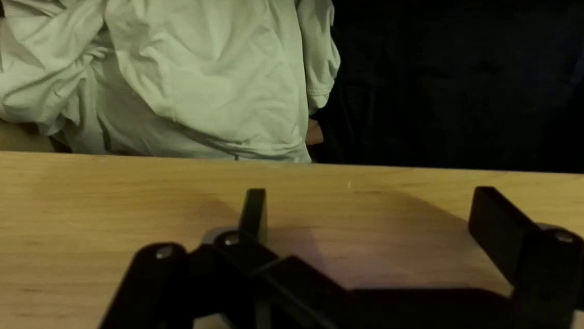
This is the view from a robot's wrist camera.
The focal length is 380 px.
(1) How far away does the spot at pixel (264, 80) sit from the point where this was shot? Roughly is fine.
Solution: ~30 cm.
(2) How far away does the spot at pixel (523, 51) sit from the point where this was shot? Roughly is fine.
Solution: ~29 cm.
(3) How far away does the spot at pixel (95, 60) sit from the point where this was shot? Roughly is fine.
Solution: ~29 cm.
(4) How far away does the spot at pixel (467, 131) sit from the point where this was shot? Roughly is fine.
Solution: ~32 cm.
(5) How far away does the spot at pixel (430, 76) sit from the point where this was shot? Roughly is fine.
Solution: ~30 cm.
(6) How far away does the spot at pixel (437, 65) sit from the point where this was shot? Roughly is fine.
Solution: ~30 cm.
